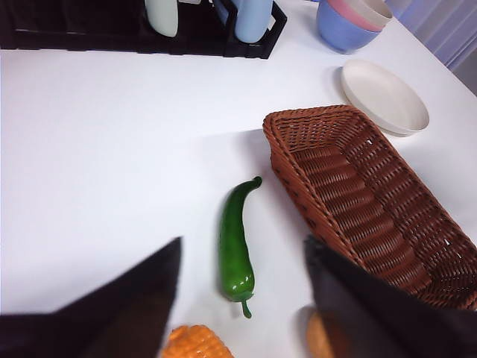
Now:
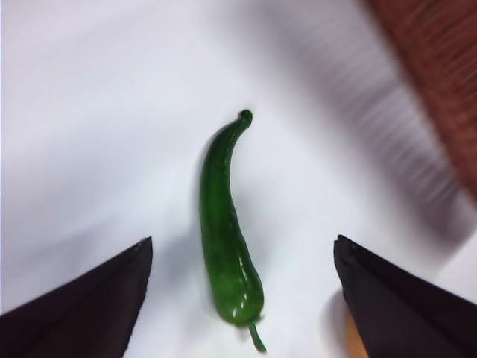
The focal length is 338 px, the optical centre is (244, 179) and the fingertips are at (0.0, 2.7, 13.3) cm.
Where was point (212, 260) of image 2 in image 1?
[225, 251]
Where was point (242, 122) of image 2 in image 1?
[255, 182]
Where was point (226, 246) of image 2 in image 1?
[237, 243]
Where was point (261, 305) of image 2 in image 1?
[253, 286]
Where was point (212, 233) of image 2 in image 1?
[227, 235]
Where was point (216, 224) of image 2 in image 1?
[232, 230]
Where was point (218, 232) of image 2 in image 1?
[232, 234]
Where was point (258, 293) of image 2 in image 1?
[251, 277]
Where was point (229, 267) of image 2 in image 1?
[237, 255]
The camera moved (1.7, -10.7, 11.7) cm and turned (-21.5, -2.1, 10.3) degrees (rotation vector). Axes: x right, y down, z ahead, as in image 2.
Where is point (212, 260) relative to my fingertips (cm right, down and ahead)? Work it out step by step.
In image 1: (225, 251)
Lens distortion: small
Without the rotation = (225, 251) rotated by (21.5, 2.1, -10.3) degrees = (239, 124)
Disparity in y = 124 - 260 = -136 px
Pixels from centre = 124 - 179 = -55 px
Depth = (focal length * move down - pixels from centre * move ahead) / disparity = (338 * (-10.7) - (-55) * 11.7) / (-136) = (-3616.6 - (-643.5)) / (-136) = -2973.1 / (-136) = 21.9 cm
Right of the camera = (x - centre x) * depth / focal length = (212 - 244) * 21.9 / 338 = -2.1 cm
Down from the camera = (y - centre y) * depth / focal length = (260 - 179) * 21.9 / 338 = 5.2 cm
From the fingertips = (right, down, depth) - fingertips = (-2.1, 5.2, 21.9) - (0.0, 2.7, 13.3) = (-2.1, 2.5, 8.6) cm
Between the fingers? no
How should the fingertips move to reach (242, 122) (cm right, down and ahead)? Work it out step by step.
In image 1: (255, 182)
Lens distortion: small
Without the rotation = (255, 182) rotated by (21.5, 2.1, -10.3) degrees = (257, 46)
Disparity in y = 46 - 122 = -76 px
Pixels from centre = 46 - 179 = -133 px
Depth = (focal length * move down - pixels from centre * move ahead) / disparity = (338 * (-10.7) - (-133) * 11.7) / (-76) = (-3616.6 - (-1556.1)) / (-76) = -2060.5 / (-76) = 27.1 cm
Right of the camera = (x - centre x) * depth / focal length = (242 - 244) * 27.1 / 338 = -0.2 cm
Down from the camera = (y - centre y) * depth / focal length = (122 - 179) * 27.1 / 338 = -4.6 cm
From the fingertips = (right, down, depth) - fingertips = (-0.2, -4.6, 27.1) - (0.0, 2.7, 13.3) = (-0.2, -7.3, 13.8) cm
Between the fingers? no
